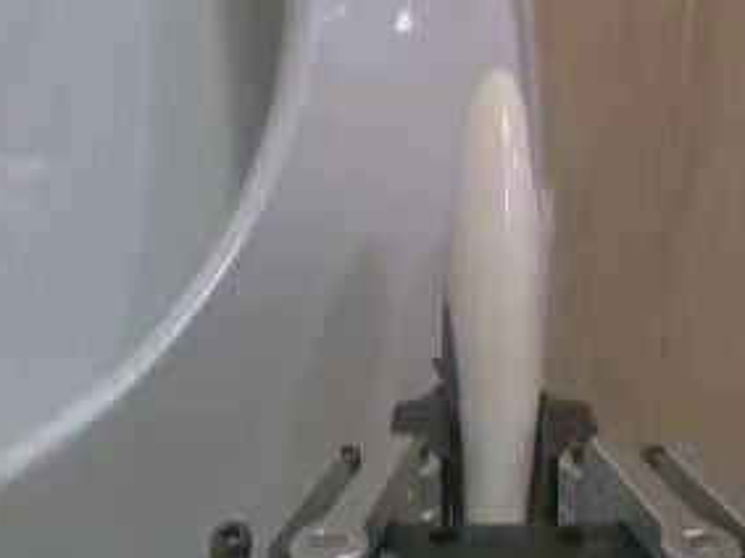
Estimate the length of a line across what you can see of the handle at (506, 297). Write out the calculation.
Actual span: about 2.0 cm
Endpoints: (448, 297), (546, 297)
Apparent span = 546 - 448 = 98 px
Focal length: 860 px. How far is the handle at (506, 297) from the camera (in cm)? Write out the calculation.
Distance = focal length * actual span / apparent span = 860 * 2.0 / 98 = 17.6 cm
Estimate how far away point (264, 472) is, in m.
0.22
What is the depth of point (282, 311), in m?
0.22
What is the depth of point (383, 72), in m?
0.25
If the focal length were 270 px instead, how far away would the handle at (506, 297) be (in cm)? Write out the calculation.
Distance = focal length * actual span / apparent span = 270 * 2.0 / 98 = 5.5 cm
